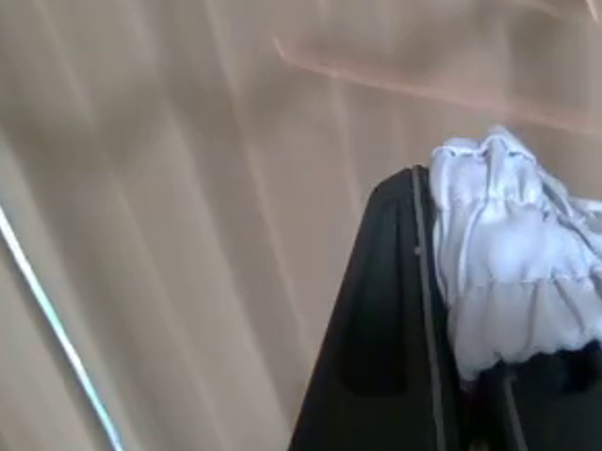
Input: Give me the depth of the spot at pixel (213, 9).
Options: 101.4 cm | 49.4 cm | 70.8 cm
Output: 70.8 cm
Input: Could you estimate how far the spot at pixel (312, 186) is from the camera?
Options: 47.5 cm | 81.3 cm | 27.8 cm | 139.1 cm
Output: 81.3 cm
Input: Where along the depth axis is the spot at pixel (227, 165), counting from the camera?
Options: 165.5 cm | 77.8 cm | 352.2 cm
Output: 77.8 cm
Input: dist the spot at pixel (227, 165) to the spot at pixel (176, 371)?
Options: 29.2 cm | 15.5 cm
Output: 29.2 cm
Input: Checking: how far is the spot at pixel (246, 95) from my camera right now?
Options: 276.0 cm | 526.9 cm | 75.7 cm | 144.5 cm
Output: 75.7 cm
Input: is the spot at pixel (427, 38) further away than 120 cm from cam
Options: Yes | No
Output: No
